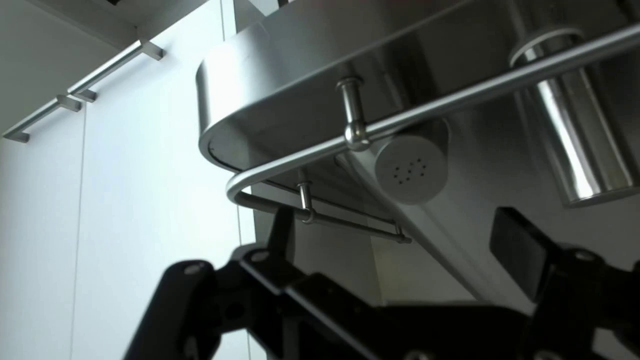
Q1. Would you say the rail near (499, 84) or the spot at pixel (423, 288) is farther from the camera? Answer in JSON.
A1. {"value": "spot at pixel (423, 288)"}

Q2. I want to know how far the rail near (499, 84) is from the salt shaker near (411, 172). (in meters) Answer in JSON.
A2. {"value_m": 0.057}

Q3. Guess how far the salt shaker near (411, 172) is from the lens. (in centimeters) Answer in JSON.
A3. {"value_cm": 18.7}

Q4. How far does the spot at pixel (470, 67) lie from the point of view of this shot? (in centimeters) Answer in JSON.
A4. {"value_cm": 19.5}

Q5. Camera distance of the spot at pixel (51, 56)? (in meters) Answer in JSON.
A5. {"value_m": 0.905}

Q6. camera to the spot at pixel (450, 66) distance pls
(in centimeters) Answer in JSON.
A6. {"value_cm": 19.1}

